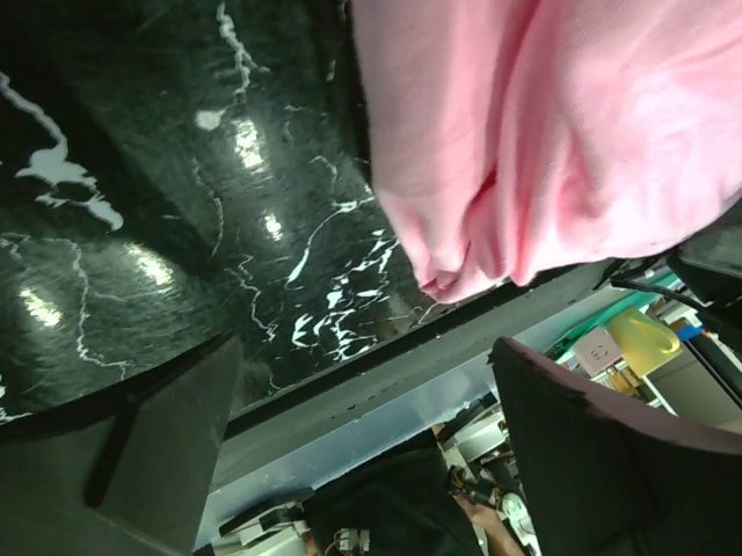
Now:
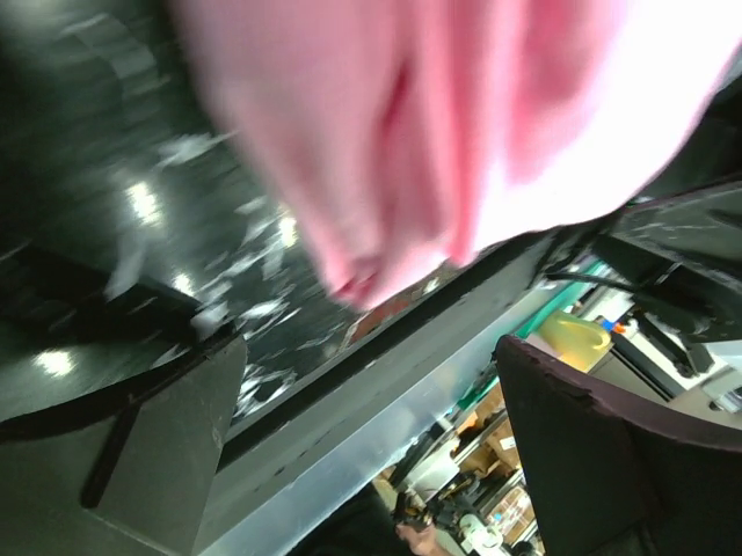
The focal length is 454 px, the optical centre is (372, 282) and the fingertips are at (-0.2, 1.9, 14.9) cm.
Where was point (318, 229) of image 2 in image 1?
[417, 252]
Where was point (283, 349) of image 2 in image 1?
[375, 320]
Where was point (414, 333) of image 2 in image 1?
[479, 316]
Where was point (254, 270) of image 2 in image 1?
[371, 268]
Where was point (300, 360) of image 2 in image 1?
[384, 329]
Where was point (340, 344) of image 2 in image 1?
[417, 320]
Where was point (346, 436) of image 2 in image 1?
[406, 390]
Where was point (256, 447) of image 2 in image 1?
[339, 386]
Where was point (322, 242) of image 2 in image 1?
[419, 258]
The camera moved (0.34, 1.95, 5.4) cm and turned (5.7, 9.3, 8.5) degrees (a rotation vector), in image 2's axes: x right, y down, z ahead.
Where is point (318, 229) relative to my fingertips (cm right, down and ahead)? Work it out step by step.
Match in image 1: (417, 252)
Lens distortion: small
With the camera's turn undone = (417, 252) rotated by (-5.7, -9.3, -8.5) degrees = (342, 296)
Shift in y = 296 - 229 = 67 px
Pixels from centre = 296 - 282 = 14 px
Depth = (focal length * move down - pixels from centre * move ahead) / shift = (454 * 1.95 - 14 * 5.4) / 67 = (885.3 - 75.6) / 67 = 809.7 / 67 = 12.1 cm
Right of the camera = (x - centre x) * depth / focal length = (318 - 372) * 12.1 / 454 = -1.4 cm
Down from the camera = (y - centre y) * depth / focal length = (229 - 282) * 12.1 / 454 = -1.4 cm
Offset = (right, down, depth) - fingertips = (-1.4, -1.4, 12.1) - (-0.2, 1.9, 14.9) = (-1.2, -3.3, -2.8) cm
Would closing now pinch that exact spot? no
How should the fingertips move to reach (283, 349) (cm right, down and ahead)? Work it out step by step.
Match in image 1: (375, 320)
Lens distortion: small
With the camera's turn undone = (375, 320) rotated by (-5.7, -9.3, -8.5) degrees = (310, 371)
Shift in x = 310 - 283 = 27 px
Pixels from centre = 310 - 372 = -62 px
Depth = (focal length * move right - pixels from centre * move ahead) / shift = (454 * 0.34 - (-62) * 5.4) / 27 = (154.36 - (-334.8)) / 27 = 489.16 / 27 = 18.1 cm
Right of the camera = (x - centre x) * depth / focal length = (283 - 372) * 18.1 / 454 = -3.5 cm
Down from the camera = (y - centre y) * depth / focal length = (349 - 282) * 18.1 / 454 = 2.7 cm
Offset = (right, down, depth) - fingertips = (-3.5, 2.7, 18.1) - (-0.2, 1.9, 14.9) = (-3.3, 0.8, 3.2) cm
Would closing now pinch that exact spot? no
